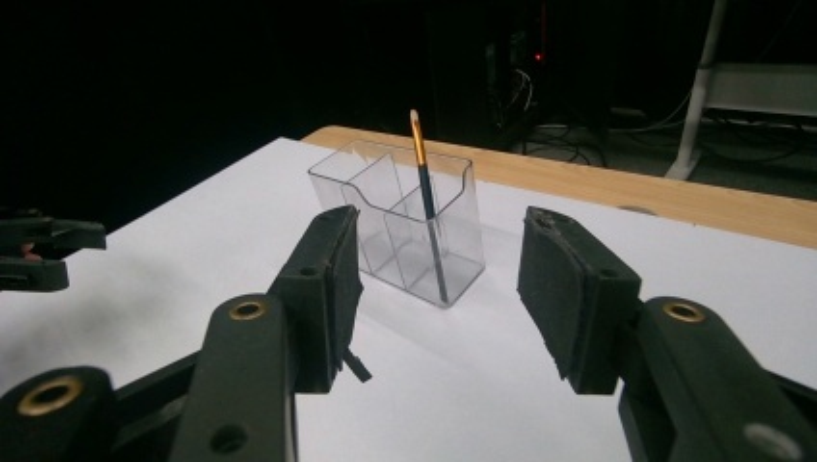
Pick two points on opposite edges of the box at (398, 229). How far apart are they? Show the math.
Physical size ≈ 12.4 cm
Opposite edges: (387, 145), (407, 292)
Size in pixels = sqrt((407 - 387)^2 + (292 - 145)^2) = 148 px
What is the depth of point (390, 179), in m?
0.362
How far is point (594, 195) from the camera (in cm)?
44.4
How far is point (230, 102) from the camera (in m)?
1.170
